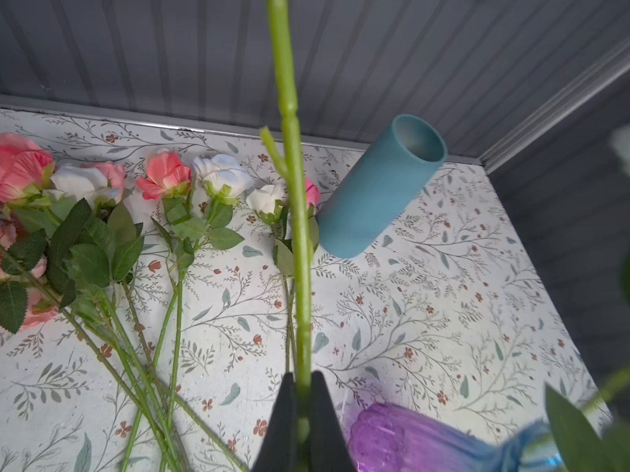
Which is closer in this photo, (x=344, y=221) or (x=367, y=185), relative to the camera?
(x=367, y=185)

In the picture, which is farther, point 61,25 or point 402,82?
point 402,82

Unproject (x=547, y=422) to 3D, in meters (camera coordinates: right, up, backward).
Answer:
(0.145, -0.109, -0.173)

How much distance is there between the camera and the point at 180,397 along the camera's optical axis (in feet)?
0.973

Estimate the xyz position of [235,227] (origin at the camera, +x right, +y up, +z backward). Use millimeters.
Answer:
(-125, 12, -407)

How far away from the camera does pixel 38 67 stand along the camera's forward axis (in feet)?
1.201

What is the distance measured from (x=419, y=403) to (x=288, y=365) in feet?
0.677

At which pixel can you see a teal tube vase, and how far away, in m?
(373, 192), 0.328 m

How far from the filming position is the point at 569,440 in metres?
0.148

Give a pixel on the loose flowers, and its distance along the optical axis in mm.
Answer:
(86, 245), 258 mm

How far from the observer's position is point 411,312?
18.11 inches

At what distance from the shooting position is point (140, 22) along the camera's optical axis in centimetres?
34.7

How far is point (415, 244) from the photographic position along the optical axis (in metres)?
0.532

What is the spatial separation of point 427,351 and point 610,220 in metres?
0.485

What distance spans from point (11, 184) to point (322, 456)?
36.0cm

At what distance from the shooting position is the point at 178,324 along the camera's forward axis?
0.319m

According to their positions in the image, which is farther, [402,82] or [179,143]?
[402,82]

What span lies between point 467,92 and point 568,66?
198mm

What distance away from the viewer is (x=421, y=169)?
0.289 meters
